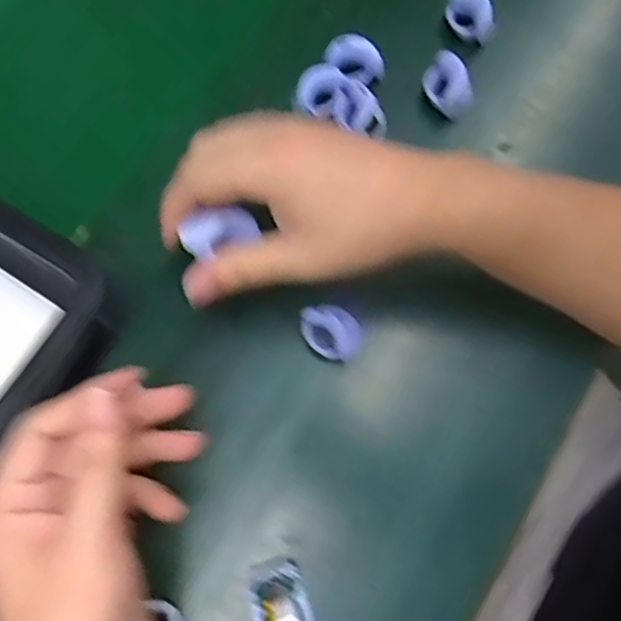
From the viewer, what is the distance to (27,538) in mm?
280

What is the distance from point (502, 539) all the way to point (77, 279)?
1.320ft

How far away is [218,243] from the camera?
33.6 centimetres

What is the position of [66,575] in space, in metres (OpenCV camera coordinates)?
(-0.103, 0.111, 0.274)

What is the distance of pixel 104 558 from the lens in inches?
11.07

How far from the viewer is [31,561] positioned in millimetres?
276

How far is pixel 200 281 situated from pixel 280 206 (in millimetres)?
58

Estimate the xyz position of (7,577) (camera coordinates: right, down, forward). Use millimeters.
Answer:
(-129, 113, 277)

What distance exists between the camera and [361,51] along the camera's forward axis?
1.421 ft

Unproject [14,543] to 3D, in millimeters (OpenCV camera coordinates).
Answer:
(-128, 100, 280)

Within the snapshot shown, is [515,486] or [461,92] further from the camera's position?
[515,486]

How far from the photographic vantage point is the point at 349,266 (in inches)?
12.84

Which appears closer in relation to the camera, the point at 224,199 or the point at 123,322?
the point at 224,199

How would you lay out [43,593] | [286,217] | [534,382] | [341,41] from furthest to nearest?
[534,382], [341,41], [286,217], [43,593]

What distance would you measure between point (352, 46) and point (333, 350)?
0.216 m

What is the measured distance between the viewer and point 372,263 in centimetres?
32.6

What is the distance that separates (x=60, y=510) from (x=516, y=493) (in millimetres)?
375

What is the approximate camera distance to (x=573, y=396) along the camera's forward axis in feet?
1.610

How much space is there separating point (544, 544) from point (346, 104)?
36.2 centimetres

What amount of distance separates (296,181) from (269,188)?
0.015 meters

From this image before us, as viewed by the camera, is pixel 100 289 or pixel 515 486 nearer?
pixel 100 289

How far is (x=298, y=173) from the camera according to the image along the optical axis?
318 mm

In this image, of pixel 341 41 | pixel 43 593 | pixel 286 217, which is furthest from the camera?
pixel 341 41
